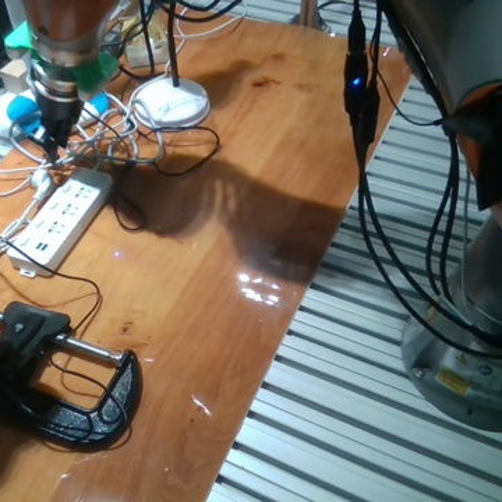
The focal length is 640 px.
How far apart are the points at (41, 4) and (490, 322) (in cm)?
63.4
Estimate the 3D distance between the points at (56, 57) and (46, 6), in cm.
9.5
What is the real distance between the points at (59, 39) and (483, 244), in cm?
57.3
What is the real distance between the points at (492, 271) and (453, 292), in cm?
5.1
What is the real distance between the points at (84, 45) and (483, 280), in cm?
57.2
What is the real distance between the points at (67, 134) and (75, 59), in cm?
23.1
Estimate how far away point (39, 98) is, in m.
0.963
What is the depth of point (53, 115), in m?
0.973
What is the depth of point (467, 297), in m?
0.691
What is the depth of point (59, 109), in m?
0.962
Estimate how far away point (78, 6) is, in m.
0.768
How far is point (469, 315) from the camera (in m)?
0.696
